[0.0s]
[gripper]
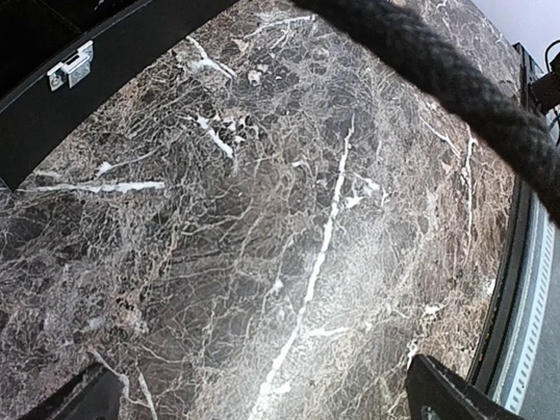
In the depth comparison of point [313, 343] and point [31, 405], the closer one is point [31, 405].
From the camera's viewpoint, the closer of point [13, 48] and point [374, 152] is point [13, 48].
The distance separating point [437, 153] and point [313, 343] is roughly 24.2 cm.
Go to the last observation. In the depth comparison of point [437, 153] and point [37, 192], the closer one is point [37, 192].
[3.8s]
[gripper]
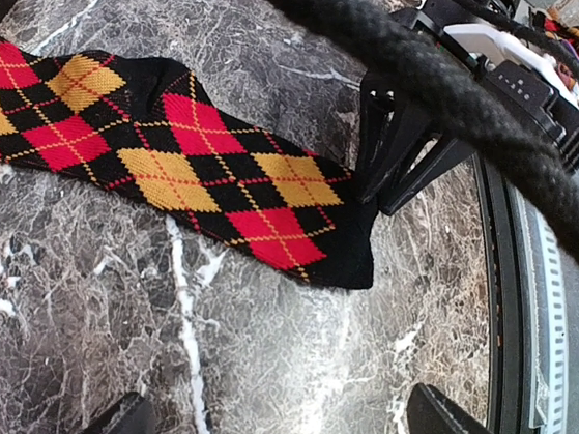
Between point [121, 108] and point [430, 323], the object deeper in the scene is point [430, 323].
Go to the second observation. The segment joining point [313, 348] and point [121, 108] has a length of 16.5 cm.
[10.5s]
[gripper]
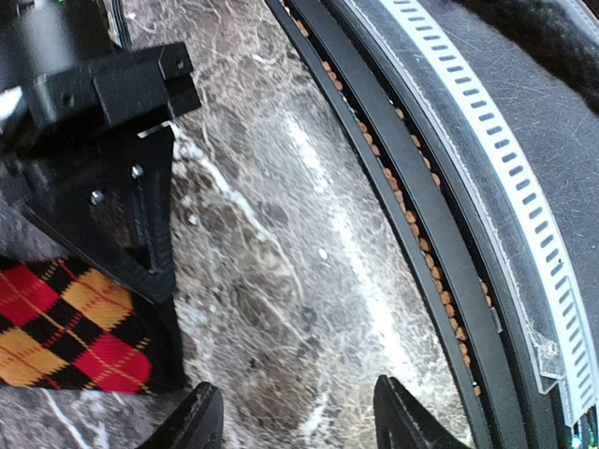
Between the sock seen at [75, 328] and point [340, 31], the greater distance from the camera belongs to point [340, 31].
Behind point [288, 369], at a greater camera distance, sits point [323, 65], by 4.2 cm.
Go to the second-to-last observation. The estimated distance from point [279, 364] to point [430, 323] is 10.4 cm.
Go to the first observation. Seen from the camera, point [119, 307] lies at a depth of 19.2 cm.
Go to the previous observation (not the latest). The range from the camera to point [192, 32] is 22.6 cm.
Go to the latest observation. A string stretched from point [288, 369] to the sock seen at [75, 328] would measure 11.9 cm.
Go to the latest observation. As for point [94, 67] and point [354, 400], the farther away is point [354, 400].
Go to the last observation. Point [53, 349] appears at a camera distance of 13.7 cm.
